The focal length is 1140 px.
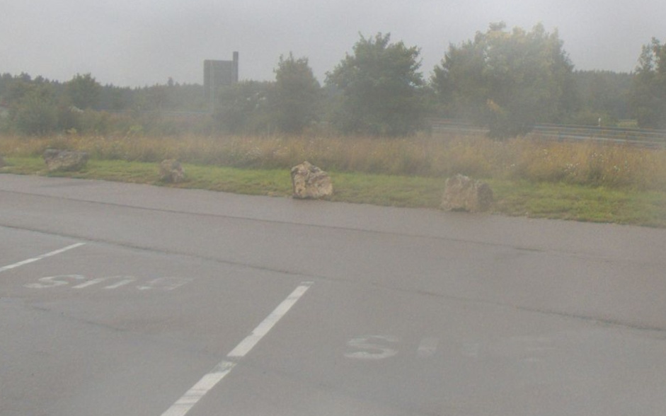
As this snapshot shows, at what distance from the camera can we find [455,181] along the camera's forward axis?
65.3 feet

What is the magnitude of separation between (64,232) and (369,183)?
783 cm

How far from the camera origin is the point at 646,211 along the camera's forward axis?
17391mm

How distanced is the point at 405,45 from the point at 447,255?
62.0 m

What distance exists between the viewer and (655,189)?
64.6 ft

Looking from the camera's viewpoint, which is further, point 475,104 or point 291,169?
point 475,104

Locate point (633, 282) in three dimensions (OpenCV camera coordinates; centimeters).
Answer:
(308, 74, 1155)

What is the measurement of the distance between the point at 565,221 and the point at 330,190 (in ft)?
22.0

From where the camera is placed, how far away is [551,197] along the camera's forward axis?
1986cm

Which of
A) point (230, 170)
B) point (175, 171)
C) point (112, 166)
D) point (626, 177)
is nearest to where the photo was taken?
point (626, 177)

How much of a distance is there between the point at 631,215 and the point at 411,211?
4.07 meters

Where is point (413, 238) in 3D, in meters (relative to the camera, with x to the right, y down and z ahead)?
(1.12, 0.40, 15.90)

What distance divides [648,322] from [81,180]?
23.1 metres

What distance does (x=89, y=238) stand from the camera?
55.0 ft

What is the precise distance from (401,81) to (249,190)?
172 ft

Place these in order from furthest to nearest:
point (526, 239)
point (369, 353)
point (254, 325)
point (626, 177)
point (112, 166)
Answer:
point (112, 166) → point (626, 177) → point (526, 239) → point (254, 325) → point (369, 353)

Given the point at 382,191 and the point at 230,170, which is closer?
the point at 382,191

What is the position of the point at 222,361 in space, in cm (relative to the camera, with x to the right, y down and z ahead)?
(-76, 101, 812)

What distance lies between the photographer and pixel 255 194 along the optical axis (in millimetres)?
24414

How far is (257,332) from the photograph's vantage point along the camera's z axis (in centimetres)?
919

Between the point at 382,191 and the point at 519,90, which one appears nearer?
the point at 382,191

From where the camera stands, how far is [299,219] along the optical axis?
19376 mm

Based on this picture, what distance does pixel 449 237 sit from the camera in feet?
52.1
